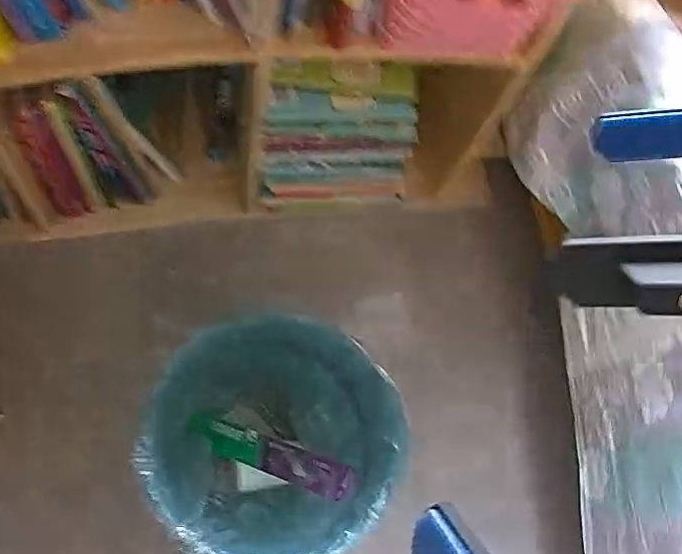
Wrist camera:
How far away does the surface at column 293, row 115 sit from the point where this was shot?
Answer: 0.707m
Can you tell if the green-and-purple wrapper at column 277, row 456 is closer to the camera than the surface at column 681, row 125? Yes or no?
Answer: no
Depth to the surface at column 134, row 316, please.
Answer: 0.816m
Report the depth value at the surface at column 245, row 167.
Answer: 0.794m
